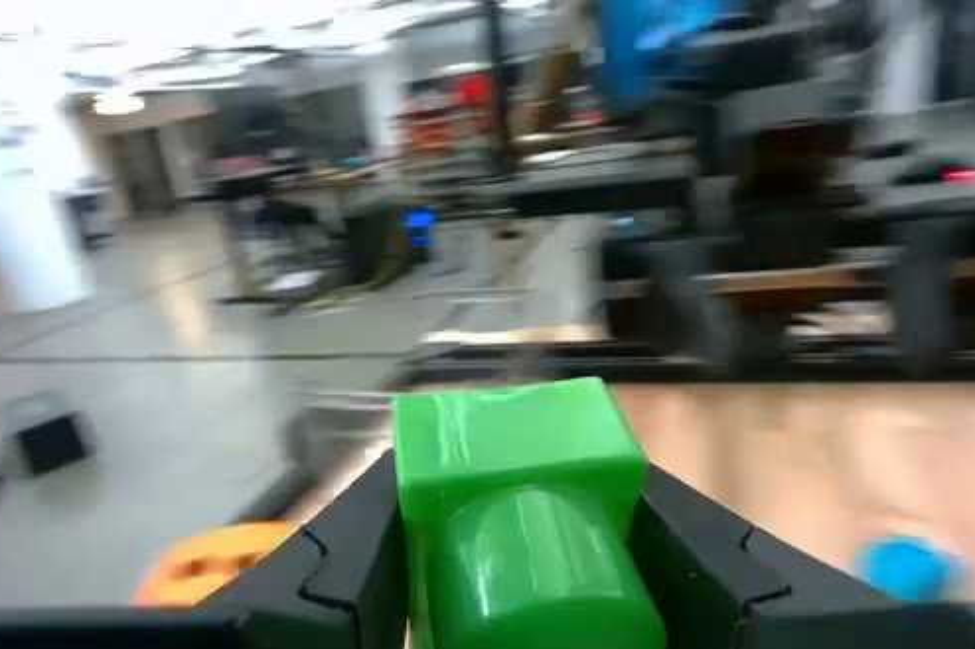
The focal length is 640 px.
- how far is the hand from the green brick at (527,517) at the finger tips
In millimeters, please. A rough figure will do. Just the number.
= 32
